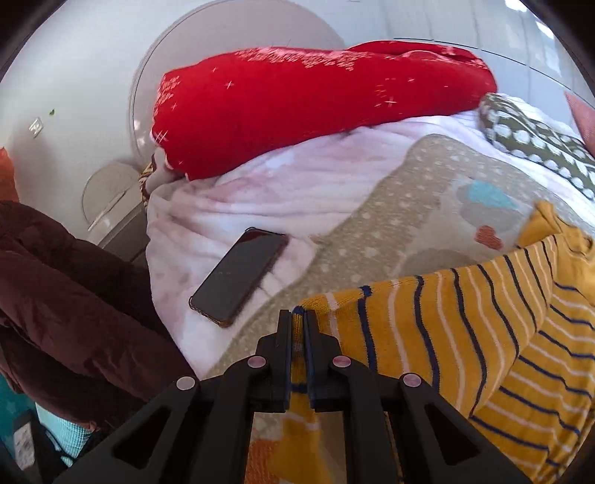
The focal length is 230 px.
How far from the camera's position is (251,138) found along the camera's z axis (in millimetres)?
440

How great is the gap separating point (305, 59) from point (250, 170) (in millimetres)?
282

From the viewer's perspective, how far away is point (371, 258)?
0.252 metres

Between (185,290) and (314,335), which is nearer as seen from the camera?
(314,335)

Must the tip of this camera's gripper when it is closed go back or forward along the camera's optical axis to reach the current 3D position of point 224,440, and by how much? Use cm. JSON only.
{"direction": "back", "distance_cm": 9.1}

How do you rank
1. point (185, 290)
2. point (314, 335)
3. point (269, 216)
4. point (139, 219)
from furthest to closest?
point (139, 219), point (269, 216), point (185, 290), point (314, 335)

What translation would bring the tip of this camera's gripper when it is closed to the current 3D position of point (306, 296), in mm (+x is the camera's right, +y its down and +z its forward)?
(14, 7, 117)

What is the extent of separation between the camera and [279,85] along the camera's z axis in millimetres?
368

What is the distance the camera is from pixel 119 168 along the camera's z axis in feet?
2.727

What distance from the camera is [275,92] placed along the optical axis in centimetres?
37.6

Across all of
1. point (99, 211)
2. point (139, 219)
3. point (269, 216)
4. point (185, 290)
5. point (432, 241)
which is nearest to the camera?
point (432, 241)

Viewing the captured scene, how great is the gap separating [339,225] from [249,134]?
0.995ft

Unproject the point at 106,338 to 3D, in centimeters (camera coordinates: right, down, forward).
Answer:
(-22.2, 9.8, 19.2)

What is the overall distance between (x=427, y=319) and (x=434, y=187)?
0.824ft

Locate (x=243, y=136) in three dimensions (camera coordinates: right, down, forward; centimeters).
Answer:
(-10.6, -25.4, 43.2)

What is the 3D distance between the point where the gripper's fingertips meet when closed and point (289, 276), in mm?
139

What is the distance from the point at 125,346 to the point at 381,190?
40.6 cm

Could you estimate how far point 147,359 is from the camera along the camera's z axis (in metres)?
0.230

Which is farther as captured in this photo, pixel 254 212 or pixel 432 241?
pixel 254 212

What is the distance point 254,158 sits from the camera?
1.598 feet

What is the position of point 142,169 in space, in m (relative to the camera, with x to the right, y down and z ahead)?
(-0.761, -0.438, 0.912)

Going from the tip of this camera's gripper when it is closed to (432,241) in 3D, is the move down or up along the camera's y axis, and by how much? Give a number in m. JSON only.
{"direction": "up", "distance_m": 0.054}

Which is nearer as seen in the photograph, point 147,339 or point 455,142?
point 147,339

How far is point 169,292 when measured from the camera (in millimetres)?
297

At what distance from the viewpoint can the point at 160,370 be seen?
23.9 cm

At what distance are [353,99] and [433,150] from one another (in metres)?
0.197

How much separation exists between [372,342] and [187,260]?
296mm
